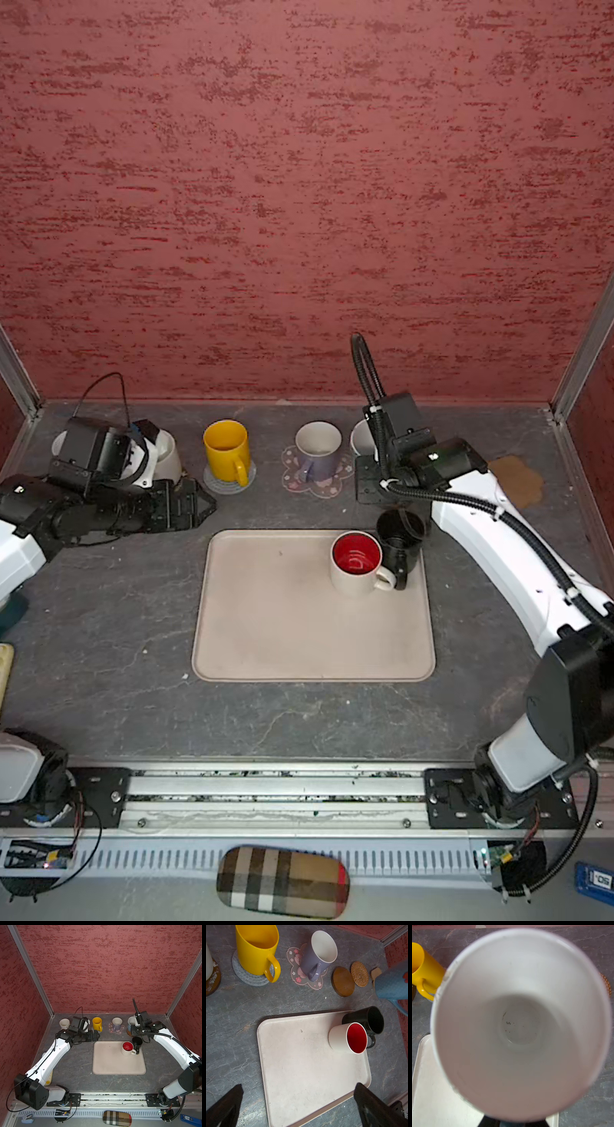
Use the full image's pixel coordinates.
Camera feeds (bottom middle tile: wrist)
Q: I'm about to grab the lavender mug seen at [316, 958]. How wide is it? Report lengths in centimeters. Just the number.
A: 7.9
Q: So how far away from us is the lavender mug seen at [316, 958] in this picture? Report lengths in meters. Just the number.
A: 0.297
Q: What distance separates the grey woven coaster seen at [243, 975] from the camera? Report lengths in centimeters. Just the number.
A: 29.0
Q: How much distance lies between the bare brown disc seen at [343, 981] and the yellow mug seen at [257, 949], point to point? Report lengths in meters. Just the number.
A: 0.332
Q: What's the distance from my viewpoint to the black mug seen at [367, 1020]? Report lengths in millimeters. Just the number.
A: 328
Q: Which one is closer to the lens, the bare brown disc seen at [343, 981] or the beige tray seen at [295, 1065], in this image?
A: beige tray
